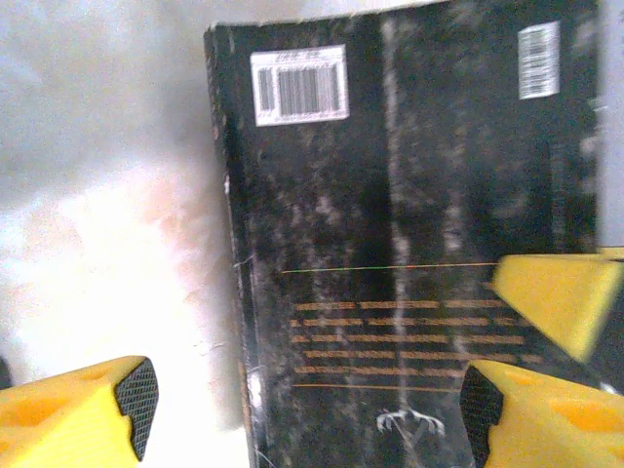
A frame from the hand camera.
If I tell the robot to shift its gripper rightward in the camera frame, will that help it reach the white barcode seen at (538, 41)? yes
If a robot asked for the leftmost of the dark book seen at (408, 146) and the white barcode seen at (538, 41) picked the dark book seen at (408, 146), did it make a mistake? no
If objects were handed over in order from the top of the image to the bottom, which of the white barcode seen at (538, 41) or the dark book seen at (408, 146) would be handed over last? the dark book
